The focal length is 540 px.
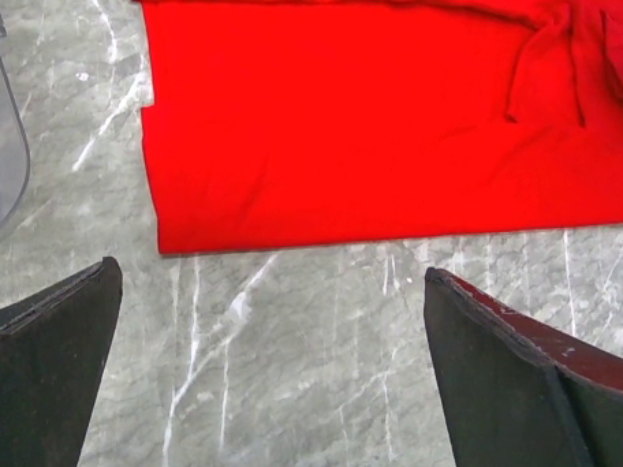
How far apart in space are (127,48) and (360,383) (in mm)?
269

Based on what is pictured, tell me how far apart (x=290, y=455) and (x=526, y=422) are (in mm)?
250

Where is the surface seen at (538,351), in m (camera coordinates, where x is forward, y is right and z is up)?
(0.089, 0.037, -0.019)

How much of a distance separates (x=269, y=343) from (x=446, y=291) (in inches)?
8.29

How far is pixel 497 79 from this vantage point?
458 millimetres

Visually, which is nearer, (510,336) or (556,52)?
(510,336)

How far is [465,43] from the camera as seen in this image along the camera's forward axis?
45.8 cm

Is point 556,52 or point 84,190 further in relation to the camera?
point 556,52

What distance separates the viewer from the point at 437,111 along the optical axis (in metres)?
0.42

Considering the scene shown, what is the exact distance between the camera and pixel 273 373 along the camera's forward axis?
323 mm

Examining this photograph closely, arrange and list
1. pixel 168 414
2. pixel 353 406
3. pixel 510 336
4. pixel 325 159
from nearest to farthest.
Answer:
1. pixel 510 336
2. pixel 168 414
3. pixel 353 406
4. pixel 325 159

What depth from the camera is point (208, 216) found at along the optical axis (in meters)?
0.33

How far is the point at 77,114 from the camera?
328 millimetres

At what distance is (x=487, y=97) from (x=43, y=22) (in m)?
0.34

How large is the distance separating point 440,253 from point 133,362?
22.1cm

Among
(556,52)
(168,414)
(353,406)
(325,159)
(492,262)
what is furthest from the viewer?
(556,52)

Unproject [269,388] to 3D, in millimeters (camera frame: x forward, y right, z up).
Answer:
(319, -25, -92)

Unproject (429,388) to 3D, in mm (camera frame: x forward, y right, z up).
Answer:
(355, 77, -101)

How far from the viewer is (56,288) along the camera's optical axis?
0.12m

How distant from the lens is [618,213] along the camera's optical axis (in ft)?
1.49

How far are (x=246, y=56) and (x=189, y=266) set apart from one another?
0.524 ft

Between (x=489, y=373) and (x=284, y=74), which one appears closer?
(x=489, y=373)

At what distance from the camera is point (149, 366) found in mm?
300
